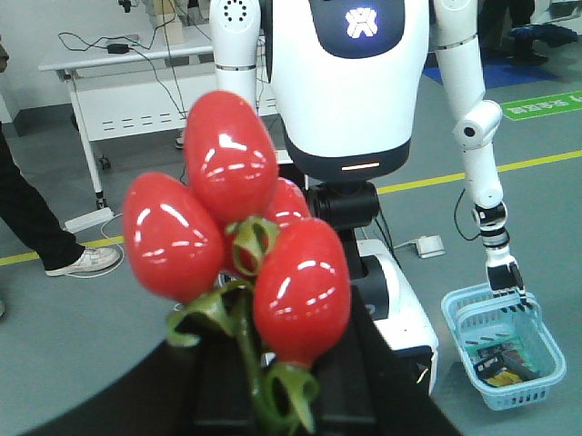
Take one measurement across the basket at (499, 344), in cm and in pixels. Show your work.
Actual size ≈ 25.0 cm
Endpoints: (462, 360), (545, 326)
Size in pixels = sqrt((545 - 462)^2 + (360 - 326)^2) = 90 px
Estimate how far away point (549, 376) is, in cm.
116.3
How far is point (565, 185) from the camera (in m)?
2.297
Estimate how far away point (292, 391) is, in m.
0.083
